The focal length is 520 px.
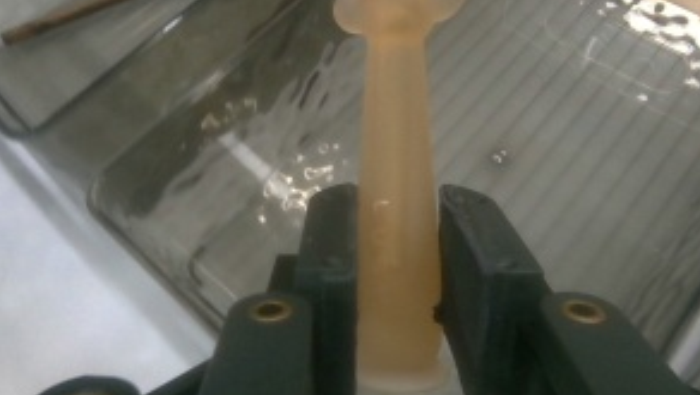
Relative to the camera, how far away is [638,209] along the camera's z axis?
21.7 cm

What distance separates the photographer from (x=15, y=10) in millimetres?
285

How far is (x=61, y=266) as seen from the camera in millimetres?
231

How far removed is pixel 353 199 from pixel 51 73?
25.8 cm

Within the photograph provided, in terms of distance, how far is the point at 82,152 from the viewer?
0.581 ft

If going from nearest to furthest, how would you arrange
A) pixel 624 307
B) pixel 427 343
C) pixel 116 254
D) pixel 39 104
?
1. pixel 427 343
2. pixel 624 307
3. pixel 116 254
4. pixel 39 104

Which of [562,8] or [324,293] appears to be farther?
[562,8]

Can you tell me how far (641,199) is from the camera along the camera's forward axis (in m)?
0.219

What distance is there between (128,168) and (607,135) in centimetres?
20.0

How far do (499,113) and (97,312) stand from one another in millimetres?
199

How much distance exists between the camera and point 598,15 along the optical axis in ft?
0.864

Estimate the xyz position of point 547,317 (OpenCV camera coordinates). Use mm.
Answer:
(25, 15, 67)

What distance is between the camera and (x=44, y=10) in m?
0.292

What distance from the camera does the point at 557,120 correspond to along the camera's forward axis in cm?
23.9

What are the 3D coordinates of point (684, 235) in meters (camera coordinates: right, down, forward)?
(0.135, 0.016, 0.209)

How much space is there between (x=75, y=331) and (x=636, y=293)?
0.747 feet

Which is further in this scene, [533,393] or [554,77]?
[554,77]

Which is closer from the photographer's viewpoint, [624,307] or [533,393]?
[533,393]

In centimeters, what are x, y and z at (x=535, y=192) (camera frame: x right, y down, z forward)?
(8.0, -0.2, 22.4)

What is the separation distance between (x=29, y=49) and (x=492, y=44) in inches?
9.74

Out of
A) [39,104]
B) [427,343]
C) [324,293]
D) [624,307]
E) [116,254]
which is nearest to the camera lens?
[324,293]

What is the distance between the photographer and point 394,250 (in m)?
0.081

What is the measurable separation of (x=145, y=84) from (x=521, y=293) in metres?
0.155
